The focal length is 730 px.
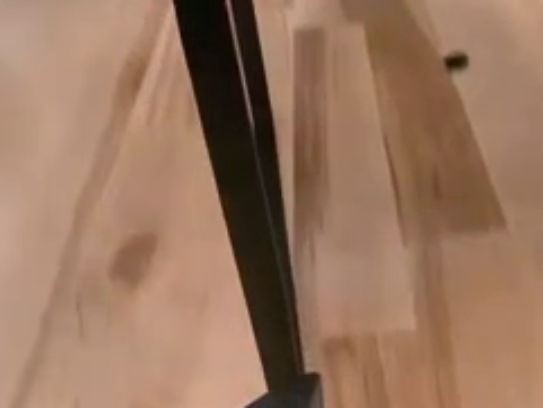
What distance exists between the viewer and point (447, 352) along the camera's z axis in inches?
9.08

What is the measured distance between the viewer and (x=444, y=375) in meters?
0.223

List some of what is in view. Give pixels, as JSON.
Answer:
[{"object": "shelf leg", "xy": [230, 127]}]

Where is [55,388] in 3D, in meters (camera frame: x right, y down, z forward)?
(-0.069, 0.061, 0.250)

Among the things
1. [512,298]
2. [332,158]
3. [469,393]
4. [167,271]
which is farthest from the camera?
[332,158]

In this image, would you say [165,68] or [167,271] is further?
[165,68]

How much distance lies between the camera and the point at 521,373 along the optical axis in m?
0.218

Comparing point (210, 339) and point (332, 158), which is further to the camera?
point (332, 158)

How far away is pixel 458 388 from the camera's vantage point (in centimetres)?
21.8

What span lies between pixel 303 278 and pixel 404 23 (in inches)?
9.49

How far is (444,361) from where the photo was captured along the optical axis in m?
0.228

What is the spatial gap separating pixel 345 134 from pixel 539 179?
97 mm

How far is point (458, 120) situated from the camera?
352 mm

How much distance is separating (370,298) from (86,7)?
1.223 ft

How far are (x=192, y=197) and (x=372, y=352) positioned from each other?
126mm

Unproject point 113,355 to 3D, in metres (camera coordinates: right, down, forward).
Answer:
(-0.052, 0.052, 0.258)

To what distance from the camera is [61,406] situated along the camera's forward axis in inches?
9.54

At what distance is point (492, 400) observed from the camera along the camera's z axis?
0.212m
